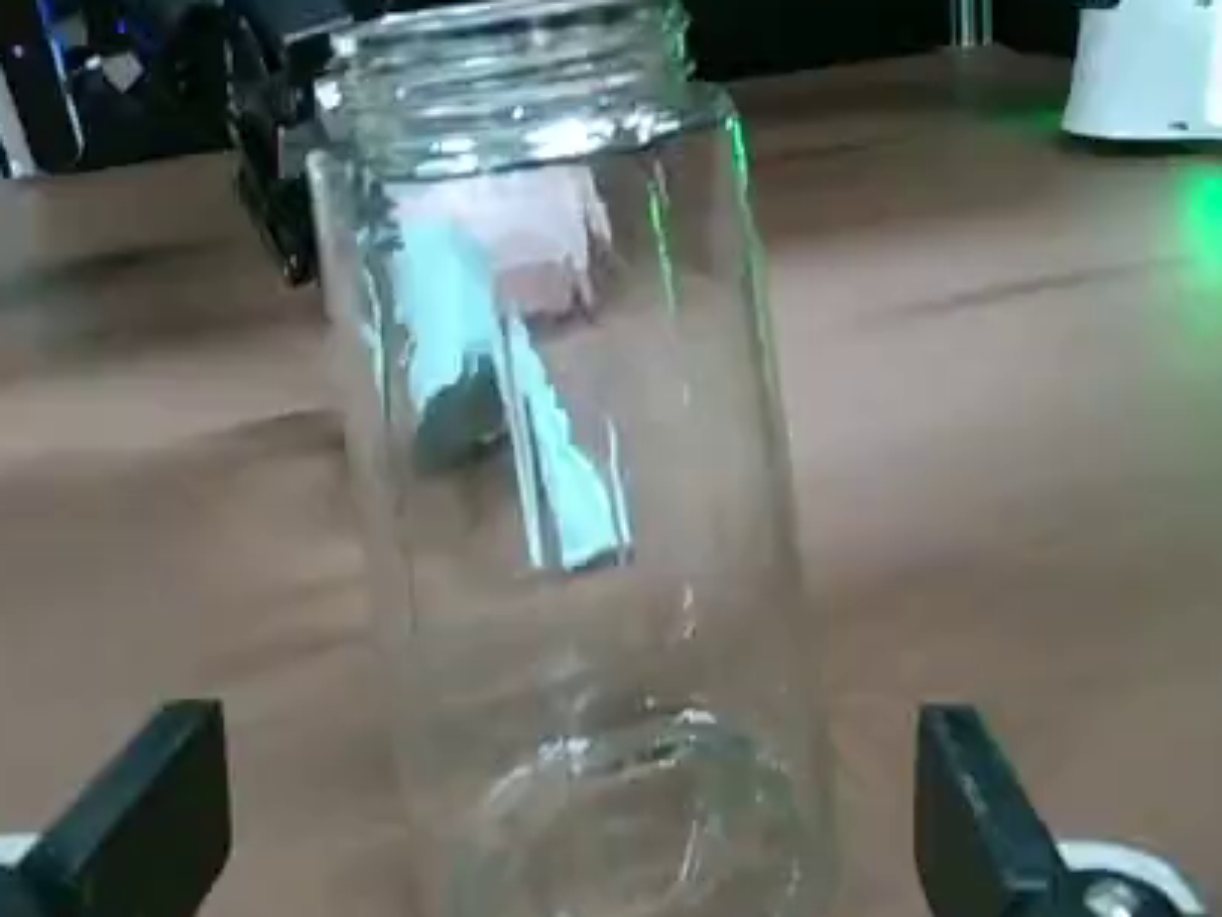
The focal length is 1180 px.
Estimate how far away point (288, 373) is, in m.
0.555
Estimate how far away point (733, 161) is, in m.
0.179
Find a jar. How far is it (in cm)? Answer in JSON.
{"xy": [530, 180], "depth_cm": 16.5}
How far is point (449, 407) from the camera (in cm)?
17.5
